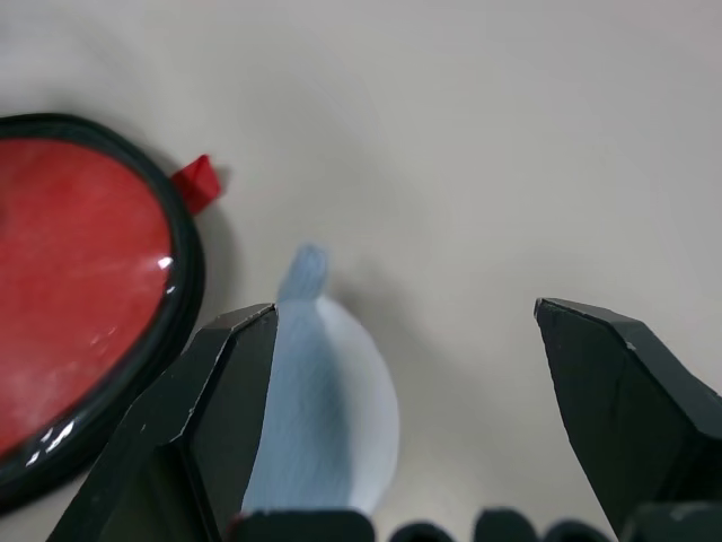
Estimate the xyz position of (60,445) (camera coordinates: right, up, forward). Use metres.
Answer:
(-0.121, -0.070, 0.178)

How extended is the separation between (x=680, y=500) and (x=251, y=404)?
0.225ft

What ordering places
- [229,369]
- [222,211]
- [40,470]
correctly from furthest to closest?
[222,211] > [40,470] > [229,369]

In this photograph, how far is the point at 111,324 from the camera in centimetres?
20.1

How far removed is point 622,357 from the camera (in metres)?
0.071

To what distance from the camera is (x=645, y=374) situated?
6.6 centimetres

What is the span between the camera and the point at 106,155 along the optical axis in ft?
0.754

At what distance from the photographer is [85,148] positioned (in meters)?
0.230

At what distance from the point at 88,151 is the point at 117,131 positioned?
37 mm

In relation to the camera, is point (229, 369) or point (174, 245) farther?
point (174, 245)

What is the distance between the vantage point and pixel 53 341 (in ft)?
0.640

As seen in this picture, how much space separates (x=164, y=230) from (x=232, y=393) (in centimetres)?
16.8

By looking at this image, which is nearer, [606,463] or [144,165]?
[606,463]

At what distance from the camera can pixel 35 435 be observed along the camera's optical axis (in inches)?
7.04

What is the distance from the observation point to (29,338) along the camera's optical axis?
194 millimetres

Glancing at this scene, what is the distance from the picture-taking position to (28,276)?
204 mm

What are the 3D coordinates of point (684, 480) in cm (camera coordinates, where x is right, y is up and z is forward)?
(4.5, -2.9, 6.1)

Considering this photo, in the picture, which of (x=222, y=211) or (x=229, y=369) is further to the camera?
(x=222, y=211)

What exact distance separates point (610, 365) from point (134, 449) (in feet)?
0.241

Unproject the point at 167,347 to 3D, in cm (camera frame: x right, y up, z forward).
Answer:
(-8.6, -3.4, 20.0)

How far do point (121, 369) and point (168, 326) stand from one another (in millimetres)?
26

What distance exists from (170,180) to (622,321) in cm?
22.2

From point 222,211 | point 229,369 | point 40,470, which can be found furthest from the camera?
point 222,211
